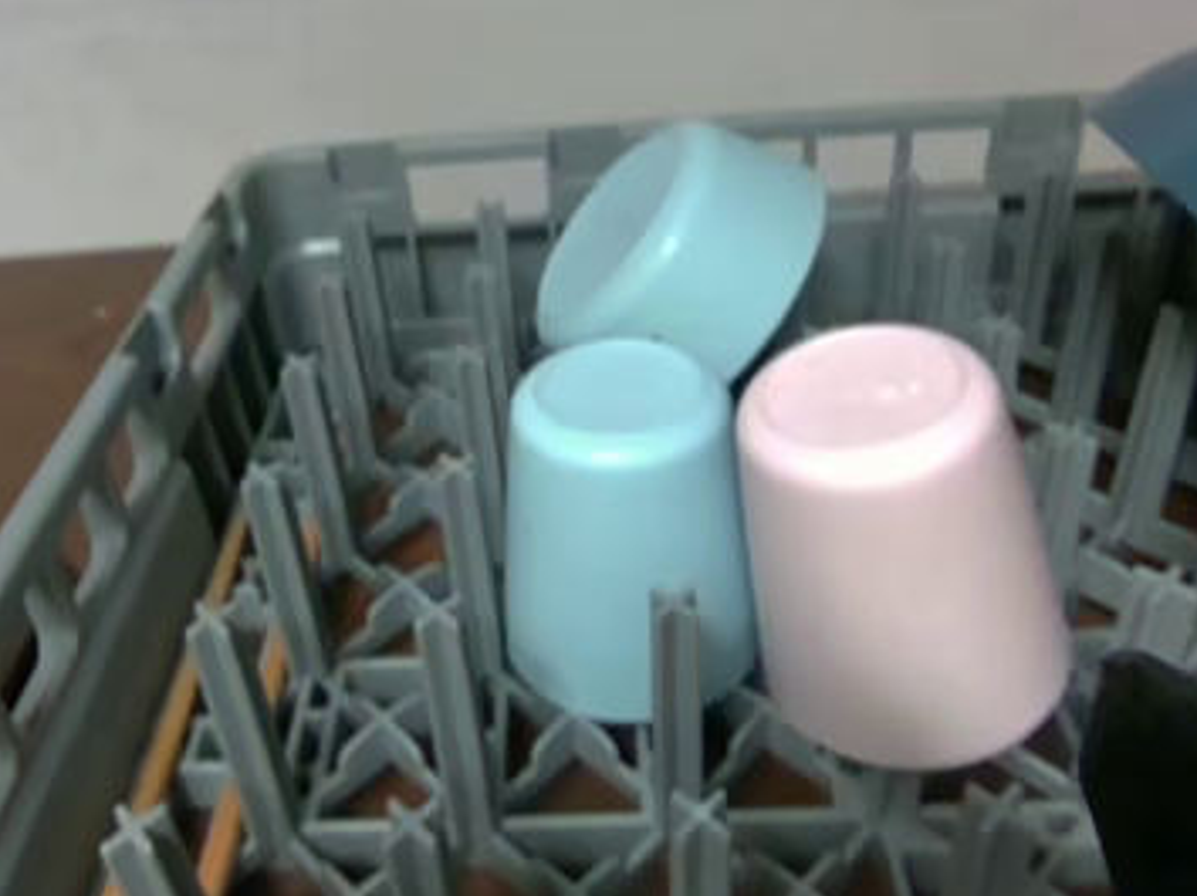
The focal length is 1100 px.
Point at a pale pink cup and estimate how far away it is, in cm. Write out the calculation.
Position in the image: (911, 610)
Endpoints: (869, 325), (932, 767)
Size in the image = √((932 − 869)² + (767 − 325)²) = 446 px
Real size ≈ 10.1 cm
Distance from the camera = focal length × real size ÷ size in the image = 1100 × 10.1 ÷ 446 = 24.9 cm
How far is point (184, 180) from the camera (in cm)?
62.0
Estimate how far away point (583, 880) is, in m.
0.260
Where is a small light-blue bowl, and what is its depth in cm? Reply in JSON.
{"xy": [684, 255], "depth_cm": 35.0}
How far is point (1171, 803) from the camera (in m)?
0.079
